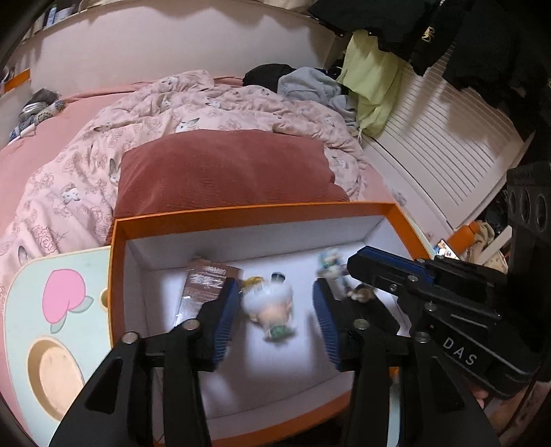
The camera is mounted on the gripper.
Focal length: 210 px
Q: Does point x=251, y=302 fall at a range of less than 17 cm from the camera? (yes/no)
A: Yes
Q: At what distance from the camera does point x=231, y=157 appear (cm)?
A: About 24.5 cm from the camera.
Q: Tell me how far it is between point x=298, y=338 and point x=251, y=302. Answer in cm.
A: Approximately 5.4 cm.
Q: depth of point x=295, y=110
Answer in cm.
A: The camera is 83.4 cm from point x=295, y=110.
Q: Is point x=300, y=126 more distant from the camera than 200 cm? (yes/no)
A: No
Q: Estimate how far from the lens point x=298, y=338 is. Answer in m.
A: Roughly 0.149 m from the viewpoint.
